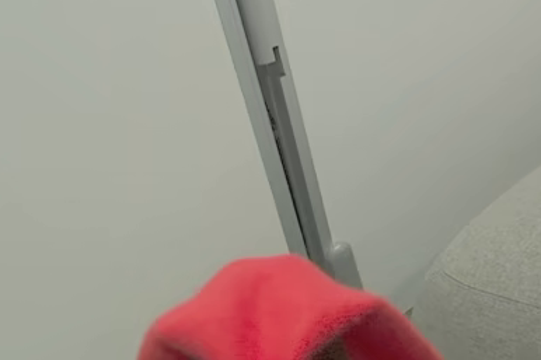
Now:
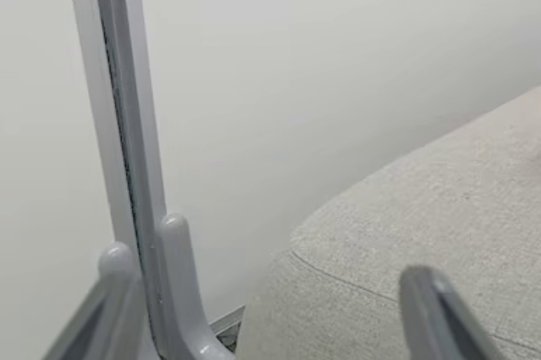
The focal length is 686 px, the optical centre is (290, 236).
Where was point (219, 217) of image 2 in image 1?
[377, 237]
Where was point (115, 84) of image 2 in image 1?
[280, 145]
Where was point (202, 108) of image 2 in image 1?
[351, 150]
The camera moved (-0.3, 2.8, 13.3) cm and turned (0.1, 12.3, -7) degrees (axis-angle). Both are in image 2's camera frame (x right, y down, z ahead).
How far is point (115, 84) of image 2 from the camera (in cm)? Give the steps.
Match in image 1: (280, 145)
Lens distortion: small
With the camera's turn undone = (280, 145) rotated by (-0.1, -12.3, 7) degrees = (142, 134)
Shift in y = 134 - 84 = 50 px
Pixels from centre = 134 - 236 = -102 px
Depth = (focal length * move down - pixels from centre * move ahead) / shift = (686 * 2.8 - (-102) * 13.3) / 50 = (1920.8 - (-1356.6)) / 50 = 3277.4 / 50 = 65.5 cm
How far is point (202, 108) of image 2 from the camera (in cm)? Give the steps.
Match in image 1: (351, 150)
Lens distortion: small
With the camera's turn undone = (351, 150) rotated by (-0.1, -12.3, 7) degrees = (214, 150)
Shift in y = 150 - 108 = 42 px
Pixels from centre = 150 - 236 = -86 px
Depth = (focal length * move down - pixels from centre * move ahead) / shift = (686 * 2.8 - (-86) * 13.3) / 42 = (1920.8 - (-1143.8)) / 42 = 3064.6 / 42 = 73.0 cm
